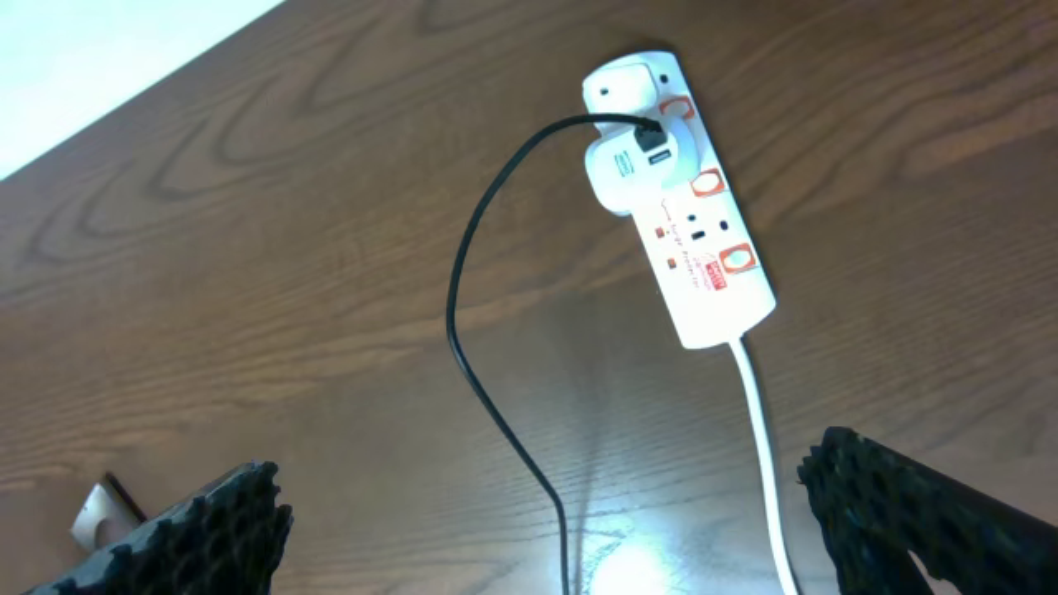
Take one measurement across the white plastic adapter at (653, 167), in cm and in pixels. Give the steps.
Actual span ≈ 20.5 cm
Edge pixels: (610, 63), (726, 341)
Apparent span = √((726 - 610)² + (341 - 63)²) = 301 px
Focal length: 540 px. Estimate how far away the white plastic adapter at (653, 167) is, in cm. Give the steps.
Depth = focal length × actual span / apparent span = 540 × 20.5 / 301 = 36.8 cm
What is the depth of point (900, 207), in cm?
34.2
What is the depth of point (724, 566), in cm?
37.1
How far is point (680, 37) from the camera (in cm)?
38.6
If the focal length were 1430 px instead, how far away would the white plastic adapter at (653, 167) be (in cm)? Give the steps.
Depth = focal length × actual span / apparent span = 1430 × 20.5 / 301 = 97.4 cm
